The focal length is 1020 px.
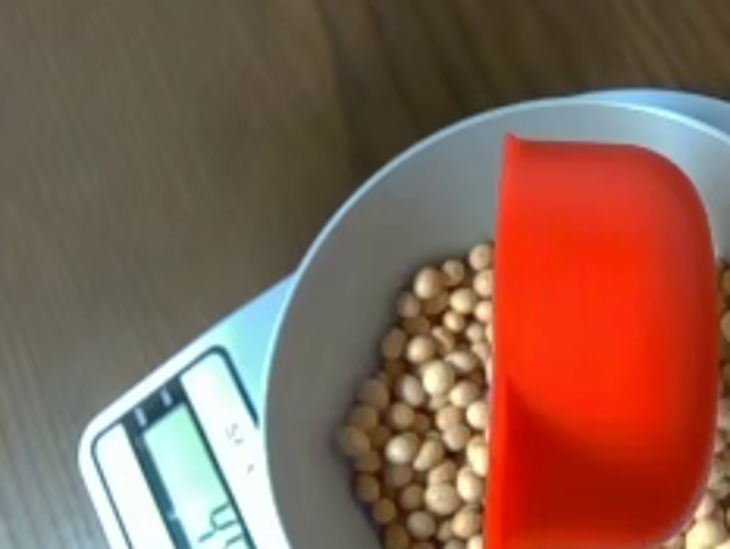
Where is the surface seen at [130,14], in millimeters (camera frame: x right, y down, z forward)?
(-77, -87, 365)

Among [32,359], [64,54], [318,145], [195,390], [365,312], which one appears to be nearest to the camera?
[365,312]

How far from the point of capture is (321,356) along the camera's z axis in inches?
8.62

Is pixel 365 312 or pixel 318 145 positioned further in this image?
pixel 318 145

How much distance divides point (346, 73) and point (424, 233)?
11.3 cm

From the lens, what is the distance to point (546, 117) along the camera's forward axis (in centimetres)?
20.7

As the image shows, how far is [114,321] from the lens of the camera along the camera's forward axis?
1.099ft

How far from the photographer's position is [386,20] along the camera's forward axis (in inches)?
12.76

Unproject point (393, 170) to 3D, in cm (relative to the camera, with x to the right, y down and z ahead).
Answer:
(0.7, -2.1, 21.3)

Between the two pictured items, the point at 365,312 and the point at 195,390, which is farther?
the point at 195,390

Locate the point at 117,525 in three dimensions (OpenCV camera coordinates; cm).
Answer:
(-7.0, 7.2, 29.7)

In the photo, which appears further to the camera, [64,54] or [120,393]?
[64,54]

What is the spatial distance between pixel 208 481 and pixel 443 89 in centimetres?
13.3

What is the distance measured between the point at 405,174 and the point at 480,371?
4.8 centimetres

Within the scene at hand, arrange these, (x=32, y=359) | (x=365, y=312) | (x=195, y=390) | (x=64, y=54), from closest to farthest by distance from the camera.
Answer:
1. (x=365, y=312)
2. (x=195, y=390)
3. (x=32, y=359)
4. (x=64, y=54)

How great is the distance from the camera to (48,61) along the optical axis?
0.373 meters

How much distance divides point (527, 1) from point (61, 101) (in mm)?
164

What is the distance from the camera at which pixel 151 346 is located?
327mm

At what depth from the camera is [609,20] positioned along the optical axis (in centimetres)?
29.5

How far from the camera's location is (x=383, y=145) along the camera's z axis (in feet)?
1.026

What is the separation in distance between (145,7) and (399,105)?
103 mm

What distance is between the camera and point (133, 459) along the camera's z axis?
0.297m

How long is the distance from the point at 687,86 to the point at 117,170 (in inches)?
7.26
